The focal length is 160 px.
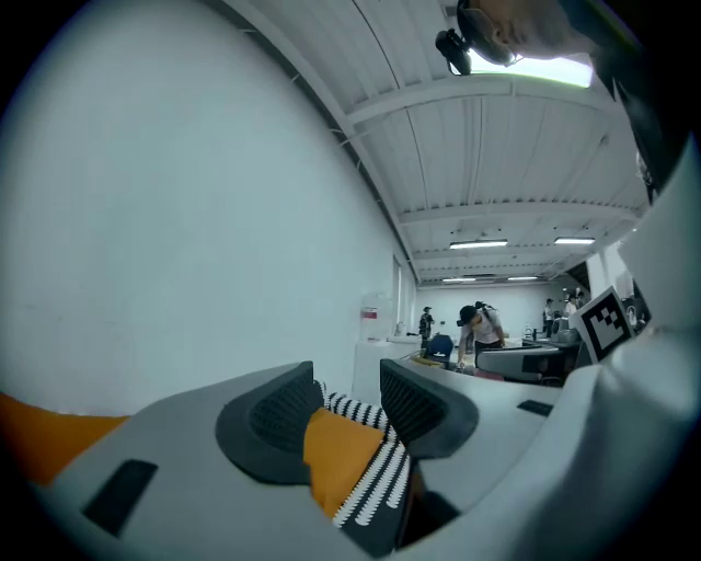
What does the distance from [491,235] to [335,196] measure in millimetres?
3335

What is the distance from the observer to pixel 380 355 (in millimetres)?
1294

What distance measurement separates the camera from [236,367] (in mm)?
522

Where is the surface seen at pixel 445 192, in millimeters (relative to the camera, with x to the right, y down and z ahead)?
(1363, -1247, 1954)

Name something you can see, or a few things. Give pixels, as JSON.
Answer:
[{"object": "distant orange cushion", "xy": [340, 455]}]

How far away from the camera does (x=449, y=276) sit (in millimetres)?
4186

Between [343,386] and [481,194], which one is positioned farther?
[481,194]

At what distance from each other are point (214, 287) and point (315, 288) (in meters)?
0.574

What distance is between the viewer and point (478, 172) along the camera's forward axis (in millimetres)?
1496

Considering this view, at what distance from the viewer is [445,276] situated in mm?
4238

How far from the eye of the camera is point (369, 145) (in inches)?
57.17

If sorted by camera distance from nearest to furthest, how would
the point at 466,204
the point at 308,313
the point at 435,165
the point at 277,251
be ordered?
the point at 277,251
the point at 308,313
the point at 435,165
the point at 466,204

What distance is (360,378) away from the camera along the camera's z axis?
51.66 inches

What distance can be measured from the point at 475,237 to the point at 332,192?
3214mm

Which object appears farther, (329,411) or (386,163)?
(386,163)

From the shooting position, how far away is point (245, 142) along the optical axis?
55.6cm

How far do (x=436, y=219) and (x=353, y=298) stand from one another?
1954 mm

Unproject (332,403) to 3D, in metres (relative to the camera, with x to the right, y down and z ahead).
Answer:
(-0.088, 0.711, 0.830)
